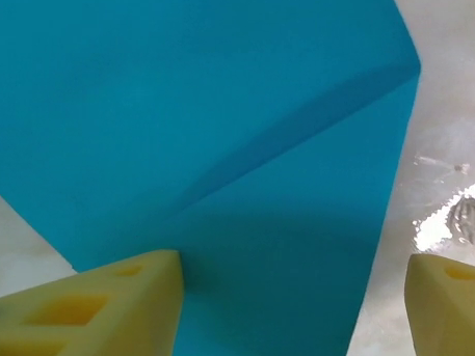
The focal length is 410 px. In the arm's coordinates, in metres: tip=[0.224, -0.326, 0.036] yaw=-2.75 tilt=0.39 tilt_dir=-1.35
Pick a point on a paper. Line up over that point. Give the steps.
Paper: pixel (192, 61)
Going straight down, the gripper lands at: (289, 238)
Offset right in the picture ≈ -0.027 m
Offset up in the picture ≈ 0.049 m
Picture right, in the arm's axes = (cos(yaw), sin(yaw)) = (cos(-2.75), sin(-2.75)) = (-0.924, -0.382)
Picture up, in the arm's axes = (-sin(yaw), cos(yaw)) = (0.382, -0.924)
Move = offset right · picture right + offset up · picture up = -0.027 · (-0.924, -0.382) + 0.049 · (0.382, -0.924) = (0.044, -0.035) m
Target = tip + move = (0.224, -0.326) + (0.044, -0.035) = (0.268, -0.361) m
Length of the move = √(0.044² + (-0.035)²) = 0.056 m
Lined up already (within 0.02 m)? 0.056 ≥ 0.02, so no
